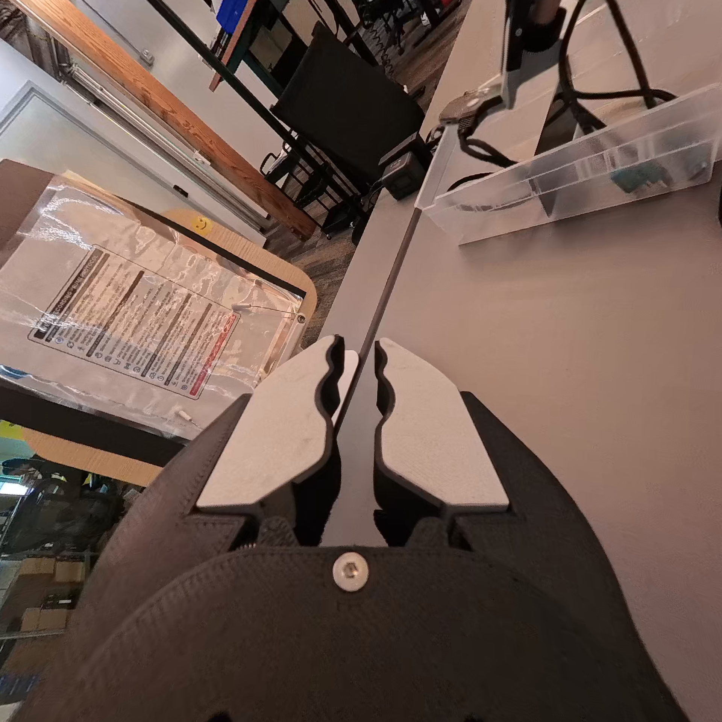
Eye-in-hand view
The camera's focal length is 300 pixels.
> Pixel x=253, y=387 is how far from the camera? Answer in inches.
16.1
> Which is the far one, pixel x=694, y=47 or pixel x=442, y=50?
pixel x=442, y=50
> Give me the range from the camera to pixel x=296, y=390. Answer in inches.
3.8
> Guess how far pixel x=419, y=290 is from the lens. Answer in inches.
19.7
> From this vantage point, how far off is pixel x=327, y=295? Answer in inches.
90.8
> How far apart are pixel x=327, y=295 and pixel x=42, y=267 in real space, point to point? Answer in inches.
79.3
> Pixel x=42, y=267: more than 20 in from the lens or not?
No
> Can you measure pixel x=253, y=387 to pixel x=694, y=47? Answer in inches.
26.1
